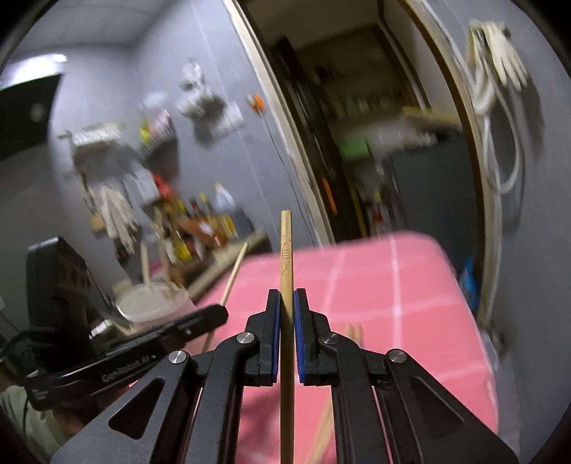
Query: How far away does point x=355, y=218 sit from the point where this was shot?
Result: 162.0 cm.
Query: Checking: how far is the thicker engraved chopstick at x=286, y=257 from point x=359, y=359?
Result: 7.8 cm.
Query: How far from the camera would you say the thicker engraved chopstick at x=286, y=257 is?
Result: 13.3 cm.
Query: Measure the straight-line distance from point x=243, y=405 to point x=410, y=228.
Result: 113.7 cm.
